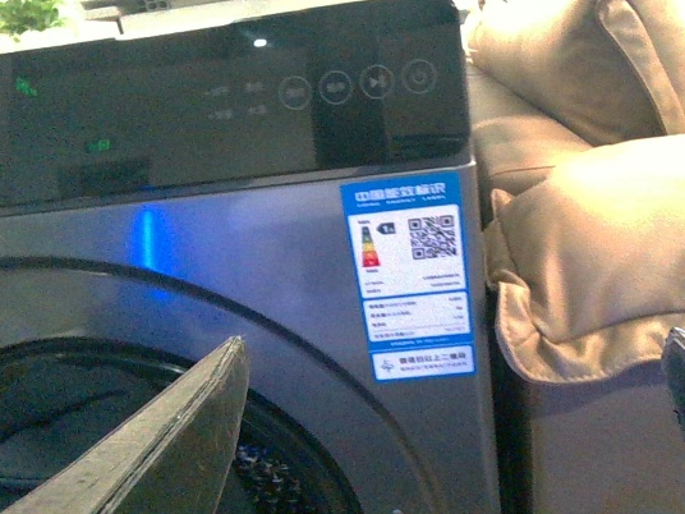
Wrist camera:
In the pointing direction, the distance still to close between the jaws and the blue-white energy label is 178 millimetres.
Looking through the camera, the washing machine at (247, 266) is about 310 millimetres away.
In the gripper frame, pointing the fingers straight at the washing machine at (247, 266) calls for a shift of 101 millimetres to the left and 104 millimetres down.
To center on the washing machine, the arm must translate left.
